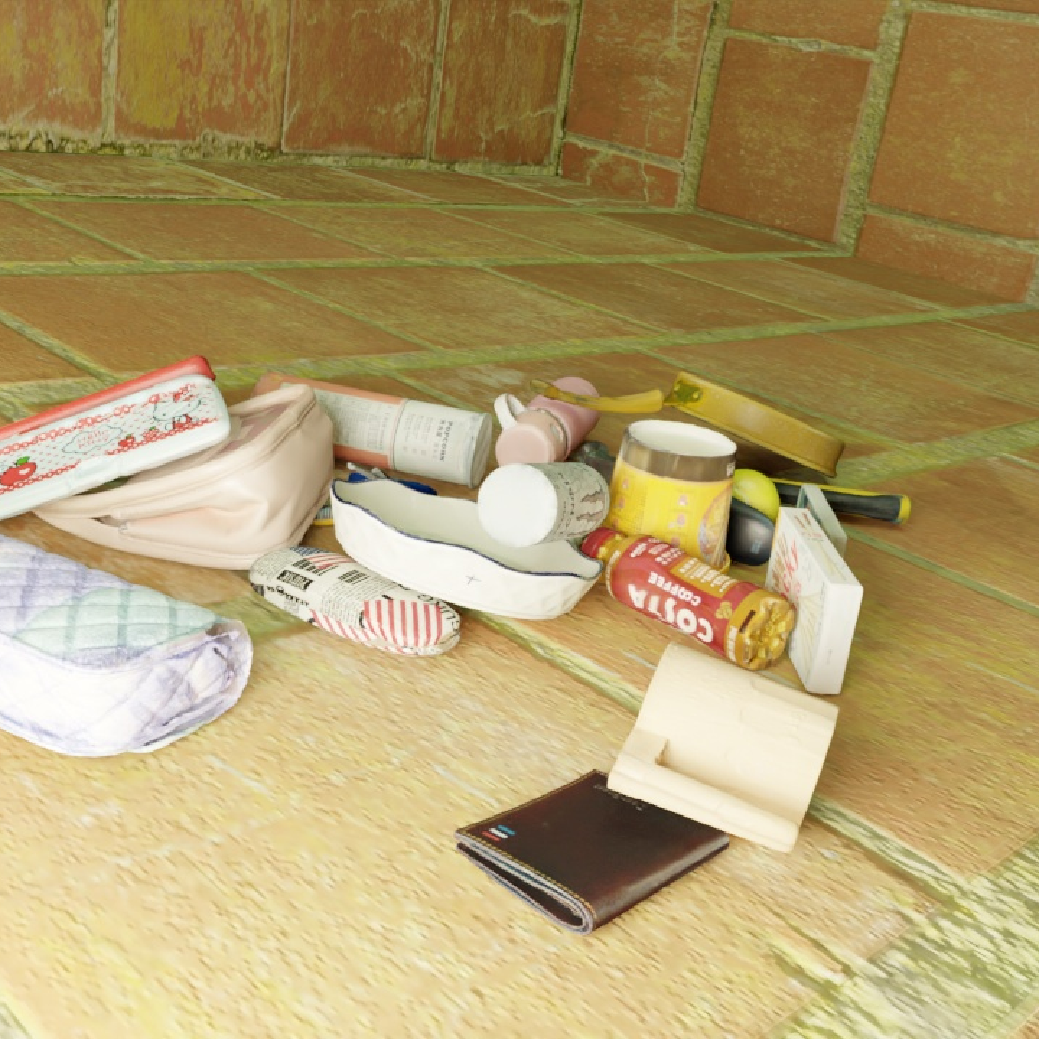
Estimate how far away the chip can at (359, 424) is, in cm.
121.9
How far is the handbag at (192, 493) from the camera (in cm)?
103.1
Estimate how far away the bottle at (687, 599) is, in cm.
99.2
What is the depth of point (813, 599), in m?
0.973
